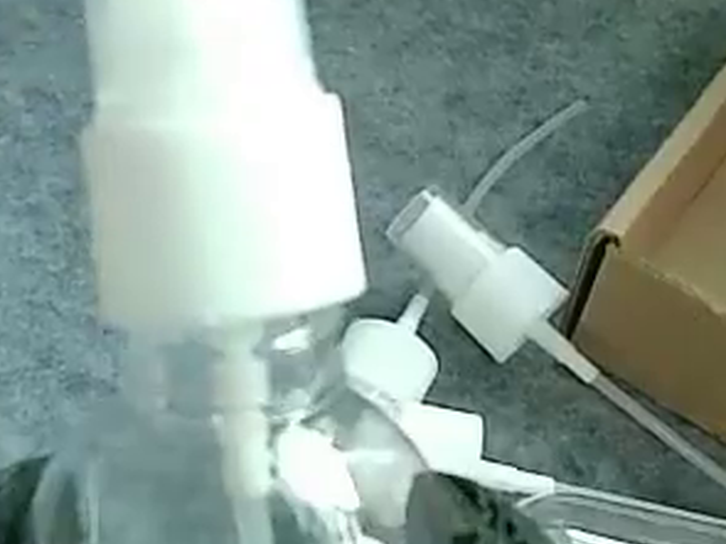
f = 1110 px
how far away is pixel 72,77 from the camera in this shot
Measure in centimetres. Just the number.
33.0
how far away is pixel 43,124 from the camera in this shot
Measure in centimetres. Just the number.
31.7
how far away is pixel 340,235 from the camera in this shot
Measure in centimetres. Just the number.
10.1
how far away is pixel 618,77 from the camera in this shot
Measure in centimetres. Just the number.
34.1
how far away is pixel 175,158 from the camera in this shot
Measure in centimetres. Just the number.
9.5
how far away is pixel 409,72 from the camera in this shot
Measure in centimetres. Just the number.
33.8
